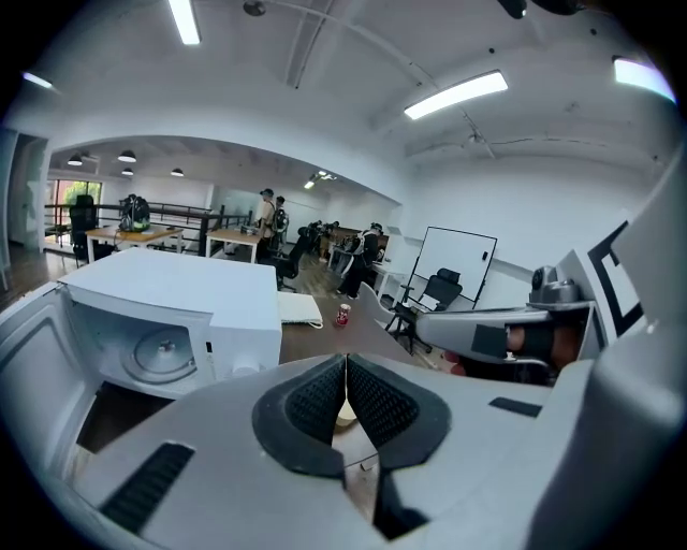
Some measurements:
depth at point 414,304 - 220.9 centimeters
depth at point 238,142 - 179.9 centimeters
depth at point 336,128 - 226.3 centimeters
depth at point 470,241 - 208.0 centimeters
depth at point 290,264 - 243.4 centimeters
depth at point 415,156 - 277.3 centimeters
